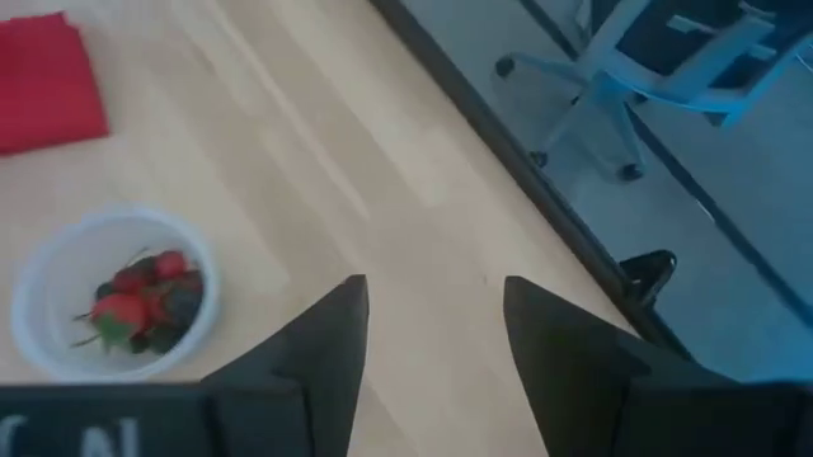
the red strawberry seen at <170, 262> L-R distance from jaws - 0.192 meters to the left
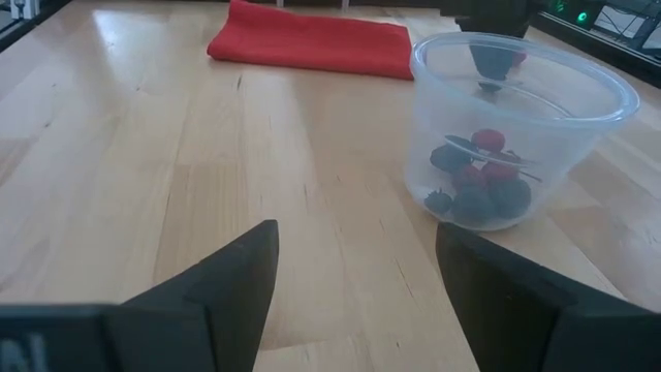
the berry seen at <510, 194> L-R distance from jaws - 0.088 meters to the right
